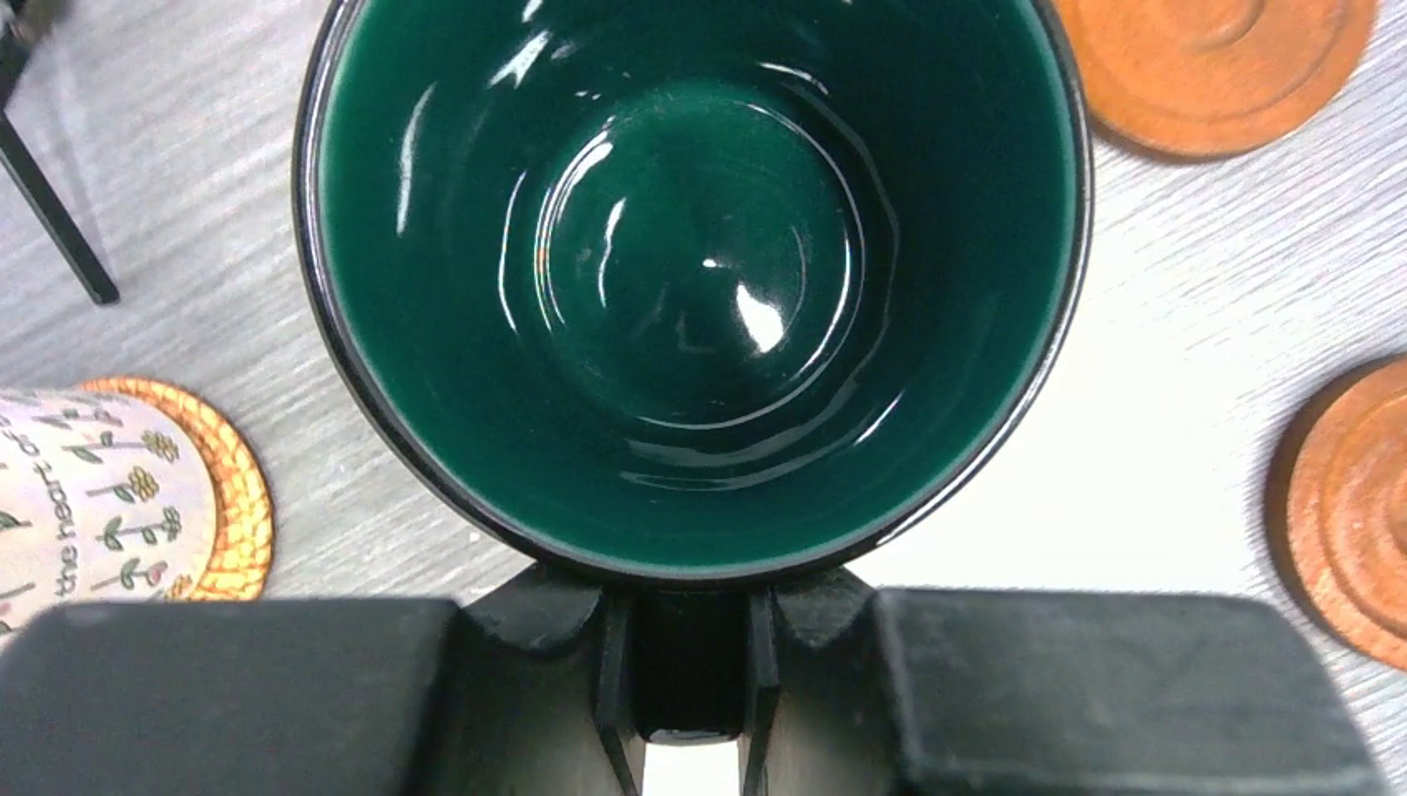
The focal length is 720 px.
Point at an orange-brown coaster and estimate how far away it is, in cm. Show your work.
Position in the image: (1336, 513)
Edge pixels: (1337, 382), (1337, 634)
Size in the image = 634 - 382 = 252 px
Actual size ≈ 8.4 cm
Distance from the camera = focal length * actual size / size in the image = 720 * 8.4 / 252 = 24.0 cm
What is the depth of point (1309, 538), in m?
0.24
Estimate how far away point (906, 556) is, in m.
0.25
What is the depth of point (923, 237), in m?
0.13
